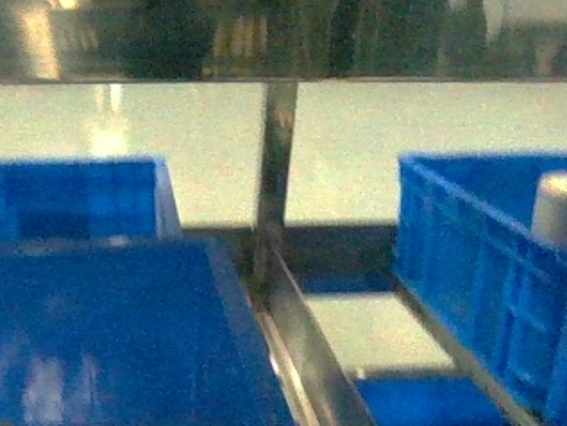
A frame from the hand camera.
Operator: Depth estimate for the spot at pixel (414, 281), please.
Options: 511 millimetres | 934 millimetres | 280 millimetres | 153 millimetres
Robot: 934 millimetres
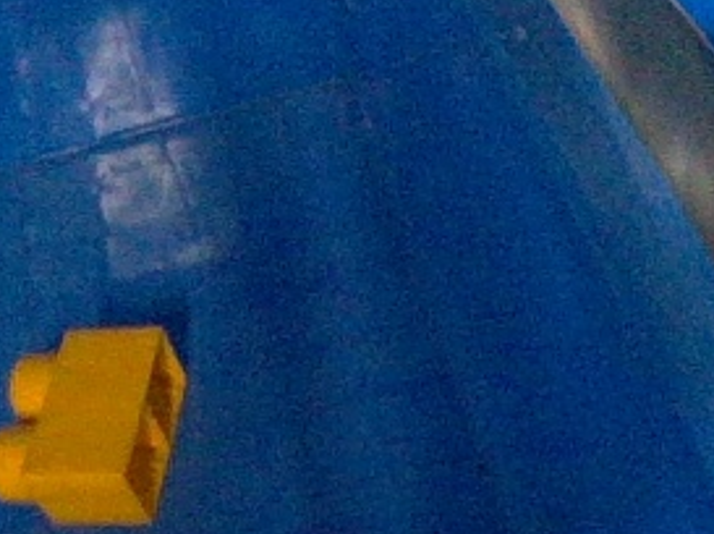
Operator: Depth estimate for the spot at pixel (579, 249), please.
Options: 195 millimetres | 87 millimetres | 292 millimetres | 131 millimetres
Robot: 195 millimetres
